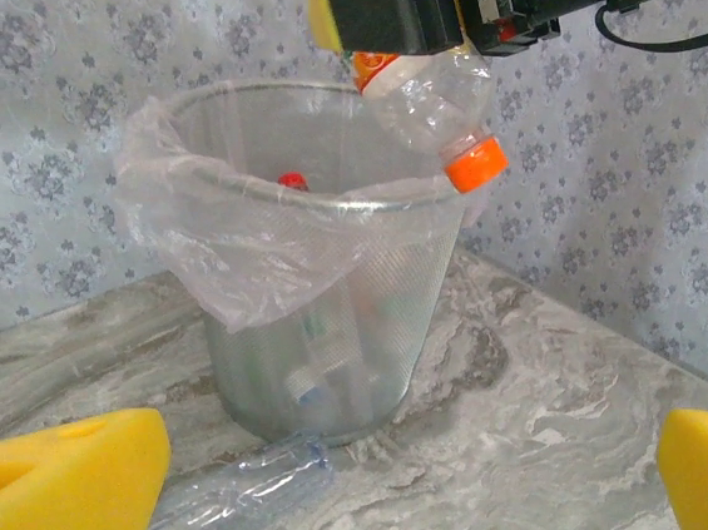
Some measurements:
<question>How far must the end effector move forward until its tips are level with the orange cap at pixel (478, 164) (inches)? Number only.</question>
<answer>6.9</answer>
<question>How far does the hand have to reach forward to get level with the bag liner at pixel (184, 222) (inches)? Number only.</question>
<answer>8.3</answer>
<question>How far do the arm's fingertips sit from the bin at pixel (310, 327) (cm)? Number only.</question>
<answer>28.7</answer>
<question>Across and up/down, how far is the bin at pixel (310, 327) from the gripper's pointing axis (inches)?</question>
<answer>3.0 to the left, 5.5 down</answer>
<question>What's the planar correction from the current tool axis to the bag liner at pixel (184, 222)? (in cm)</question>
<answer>14.0 to the left, 4.2 down</answer>
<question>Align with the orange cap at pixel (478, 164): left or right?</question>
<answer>right</answer>
